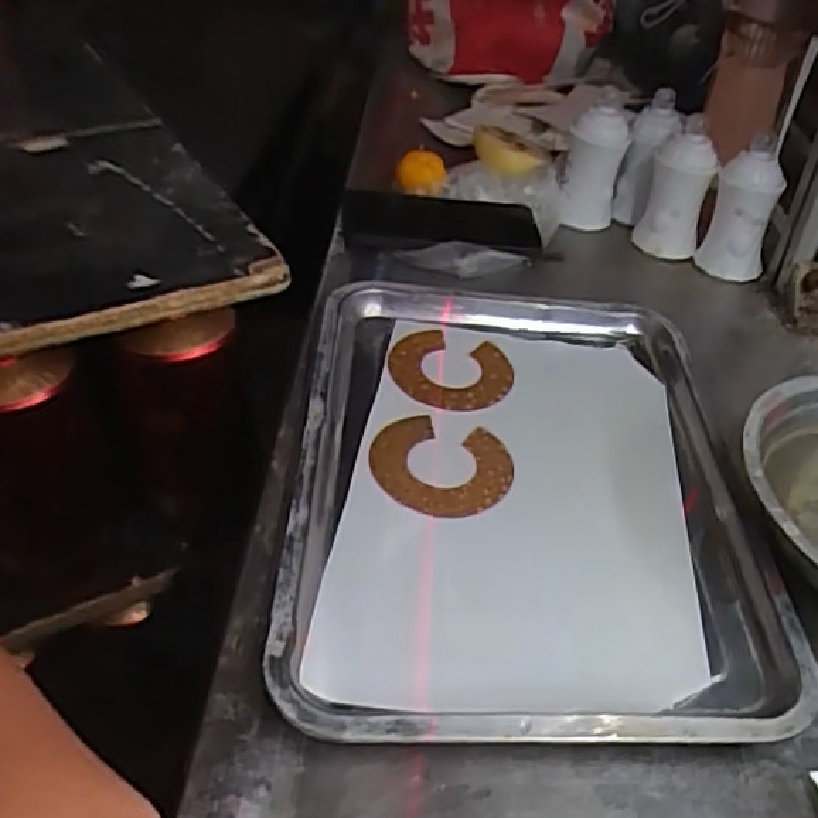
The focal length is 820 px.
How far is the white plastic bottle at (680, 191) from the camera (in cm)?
73.0
